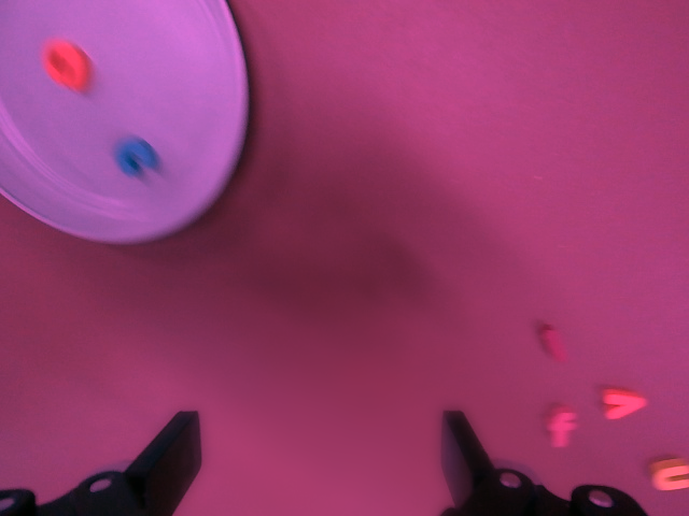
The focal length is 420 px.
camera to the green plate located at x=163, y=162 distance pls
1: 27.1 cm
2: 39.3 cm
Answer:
1
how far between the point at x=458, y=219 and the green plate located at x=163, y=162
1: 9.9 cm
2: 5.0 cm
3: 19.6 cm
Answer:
3
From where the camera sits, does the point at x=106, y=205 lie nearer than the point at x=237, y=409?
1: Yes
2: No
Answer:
1
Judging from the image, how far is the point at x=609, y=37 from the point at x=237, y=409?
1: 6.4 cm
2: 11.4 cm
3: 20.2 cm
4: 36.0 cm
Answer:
4
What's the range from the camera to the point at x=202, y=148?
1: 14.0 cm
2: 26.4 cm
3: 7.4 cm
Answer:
2
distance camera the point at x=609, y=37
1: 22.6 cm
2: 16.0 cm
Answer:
1
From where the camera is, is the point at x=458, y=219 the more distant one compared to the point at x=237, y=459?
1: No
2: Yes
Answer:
1
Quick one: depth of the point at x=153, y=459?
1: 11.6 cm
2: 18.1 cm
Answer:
1
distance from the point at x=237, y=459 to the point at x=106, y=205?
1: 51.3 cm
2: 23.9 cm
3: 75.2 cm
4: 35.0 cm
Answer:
2
